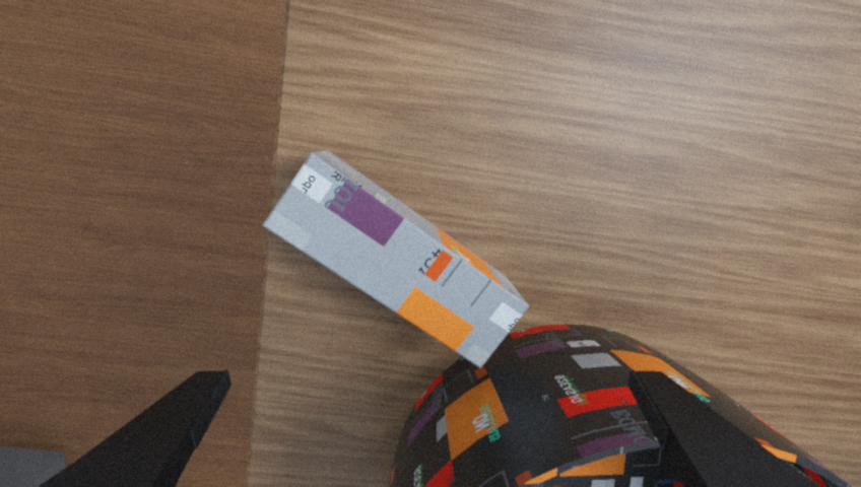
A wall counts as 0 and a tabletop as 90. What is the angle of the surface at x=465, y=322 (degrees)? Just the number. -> 90
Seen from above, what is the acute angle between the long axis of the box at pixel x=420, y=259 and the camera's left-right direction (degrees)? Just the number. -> 36
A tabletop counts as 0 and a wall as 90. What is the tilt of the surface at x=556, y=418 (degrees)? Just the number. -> 89
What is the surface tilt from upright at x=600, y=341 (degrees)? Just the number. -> 5
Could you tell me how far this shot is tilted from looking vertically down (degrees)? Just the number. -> 13
